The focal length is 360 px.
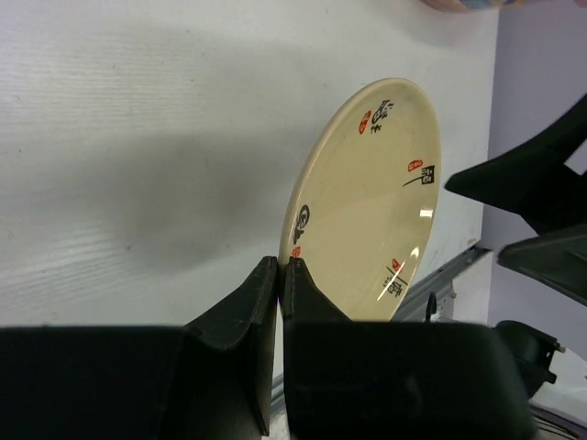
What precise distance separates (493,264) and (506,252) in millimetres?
619

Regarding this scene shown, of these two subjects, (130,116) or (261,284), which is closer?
(261,284)

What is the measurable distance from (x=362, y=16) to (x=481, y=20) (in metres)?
0.337

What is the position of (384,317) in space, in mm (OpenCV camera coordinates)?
(55, 58, 224)

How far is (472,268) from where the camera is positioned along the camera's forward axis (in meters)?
0.673

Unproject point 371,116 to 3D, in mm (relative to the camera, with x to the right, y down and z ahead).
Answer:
(35, -50, 164)

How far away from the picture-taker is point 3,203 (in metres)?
0.178

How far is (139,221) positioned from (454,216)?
0.518 meters

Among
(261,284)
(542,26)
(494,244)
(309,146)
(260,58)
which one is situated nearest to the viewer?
(261,284)

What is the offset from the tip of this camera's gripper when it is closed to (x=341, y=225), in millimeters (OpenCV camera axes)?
(29, -16, 33)

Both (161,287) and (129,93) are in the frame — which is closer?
(129,93)

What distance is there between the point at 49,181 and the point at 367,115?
169mm

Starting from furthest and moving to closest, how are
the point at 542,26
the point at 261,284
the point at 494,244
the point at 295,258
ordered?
the point at 494,244 > the point at 542,26 > the point at 295,258 > the point at 261,284

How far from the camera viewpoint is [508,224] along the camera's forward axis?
702mm

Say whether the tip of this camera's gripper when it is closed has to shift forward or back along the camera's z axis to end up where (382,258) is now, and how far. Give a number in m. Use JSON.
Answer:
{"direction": "forward", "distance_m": 0.073}

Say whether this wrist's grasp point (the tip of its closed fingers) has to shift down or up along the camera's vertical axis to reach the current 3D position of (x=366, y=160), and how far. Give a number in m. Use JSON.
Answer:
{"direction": "up", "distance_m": 0.049}

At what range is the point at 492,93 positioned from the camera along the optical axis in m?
0.641

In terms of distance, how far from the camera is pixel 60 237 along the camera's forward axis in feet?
0.648

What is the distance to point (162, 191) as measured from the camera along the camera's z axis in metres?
0.236

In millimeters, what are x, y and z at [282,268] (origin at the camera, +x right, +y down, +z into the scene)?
(-5, 16, 133)

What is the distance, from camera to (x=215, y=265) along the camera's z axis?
10.78 inches

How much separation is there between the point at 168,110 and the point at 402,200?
15.9cm

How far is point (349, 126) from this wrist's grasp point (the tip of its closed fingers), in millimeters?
66

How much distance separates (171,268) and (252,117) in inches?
5.05

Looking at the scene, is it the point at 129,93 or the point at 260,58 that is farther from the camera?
the point at 260,58

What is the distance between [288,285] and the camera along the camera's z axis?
0.109 metres

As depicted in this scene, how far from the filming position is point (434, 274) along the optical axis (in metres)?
0.575
